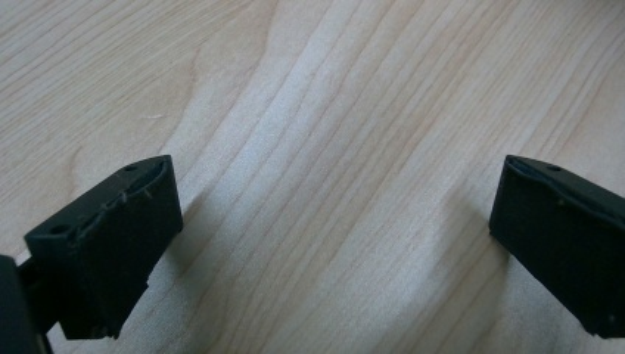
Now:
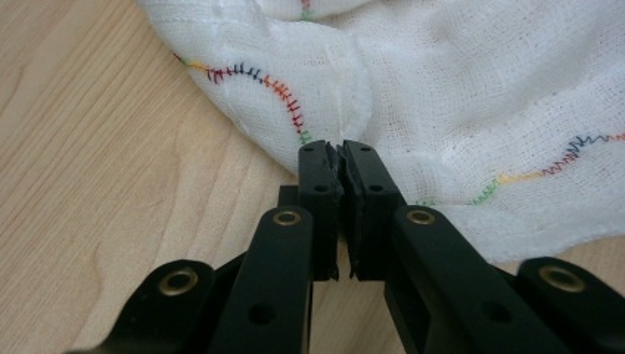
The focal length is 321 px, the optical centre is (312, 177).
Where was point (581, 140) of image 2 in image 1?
out of view
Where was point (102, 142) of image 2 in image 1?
[110, 43]
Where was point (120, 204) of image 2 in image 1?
[116, 110]
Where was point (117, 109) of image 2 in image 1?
[135, 14]
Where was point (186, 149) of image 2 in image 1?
[205, 69]
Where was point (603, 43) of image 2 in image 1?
out of view
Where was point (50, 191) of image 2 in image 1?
[36, 81]
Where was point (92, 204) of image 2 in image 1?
[82, 104]
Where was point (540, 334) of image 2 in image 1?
on the gripper
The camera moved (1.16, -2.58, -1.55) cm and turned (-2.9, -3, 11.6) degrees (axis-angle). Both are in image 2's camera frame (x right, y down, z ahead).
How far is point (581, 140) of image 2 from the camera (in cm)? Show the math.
In image 1: out of view, so can't triangulate
Depth by eye ≈ 9.4 cm
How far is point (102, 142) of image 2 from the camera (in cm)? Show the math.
In image 1: (110, 43)
Lens distortion: small
Without the rotation = (110, 43) rotated by (2.9, 3, -11.6) degrees = (105, 70)
Disparity in y = 70 - 142 = -72 px
Pixels from centre = 70 - 177 = -107 px
Depth = (focal length · move down - pixels from centre · move ahead) / disparity = (321 · (-2.58) - (-107) · (-1.55)) / (-72) = (-828.18 - 165.85) / (-72) = -994.03 / (-72) = 13.8 cm
